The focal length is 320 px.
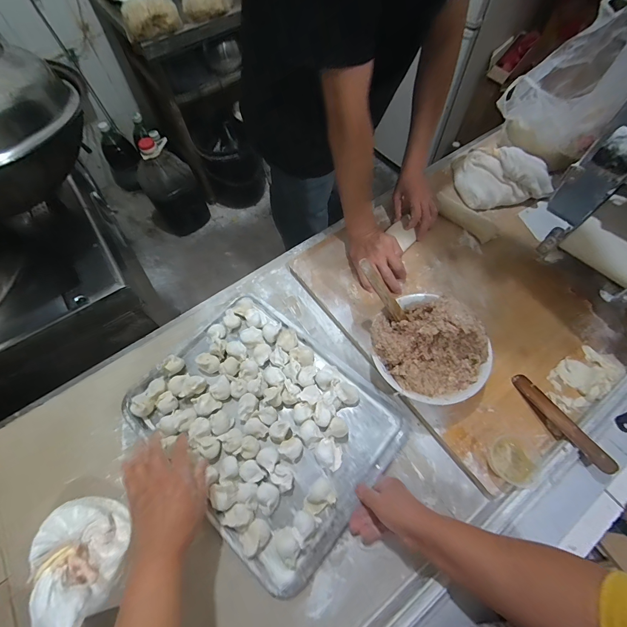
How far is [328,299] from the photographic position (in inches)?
25.80

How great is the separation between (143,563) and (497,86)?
1.939 m

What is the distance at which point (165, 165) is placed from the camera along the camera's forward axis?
1456 millimetres

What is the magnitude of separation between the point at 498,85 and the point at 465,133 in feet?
0.795

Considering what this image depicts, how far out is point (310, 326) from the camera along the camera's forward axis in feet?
2.157

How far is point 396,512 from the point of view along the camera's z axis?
0.421 metres

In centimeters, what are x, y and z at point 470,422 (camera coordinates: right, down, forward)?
(26.5, 18.4, 53.6)

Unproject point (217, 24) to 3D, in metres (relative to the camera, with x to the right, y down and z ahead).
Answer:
(-0.351, -1.057, 1.159)

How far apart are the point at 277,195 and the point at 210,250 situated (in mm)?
956

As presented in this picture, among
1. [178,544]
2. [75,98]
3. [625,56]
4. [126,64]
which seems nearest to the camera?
[178,544]

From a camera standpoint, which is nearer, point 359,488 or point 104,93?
point 359,488

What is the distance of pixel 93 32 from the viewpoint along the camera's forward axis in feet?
4.738

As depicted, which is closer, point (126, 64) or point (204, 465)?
point (204, 465)

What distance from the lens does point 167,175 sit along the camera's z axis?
57.94 inches

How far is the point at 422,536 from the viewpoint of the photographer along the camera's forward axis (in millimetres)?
392

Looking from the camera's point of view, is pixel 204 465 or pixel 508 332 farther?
pixel 508 332

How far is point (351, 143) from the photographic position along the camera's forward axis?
509 millimetres

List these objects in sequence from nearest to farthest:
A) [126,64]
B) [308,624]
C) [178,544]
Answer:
[178,544] < [308,624] < [126,64]

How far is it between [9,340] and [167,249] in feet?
3.741

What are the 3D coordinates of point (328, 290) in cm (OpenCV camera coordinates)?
(3.2, -4.9, 66.8)

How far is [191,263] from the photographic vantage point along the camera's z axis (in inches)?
66.99

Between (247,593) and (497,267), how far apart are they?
2.424 ft

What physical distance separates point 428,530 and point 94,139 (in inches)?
87.73
